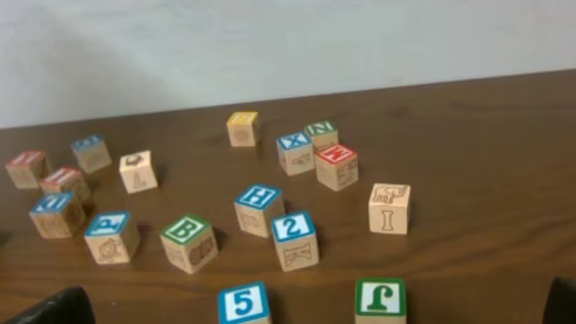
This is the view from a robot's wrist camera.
Could you tell me the width of the green block at (380, 293)? Roughly is fine. Use a full sentence. The green block at (380, 293) has a width of 30 mm.
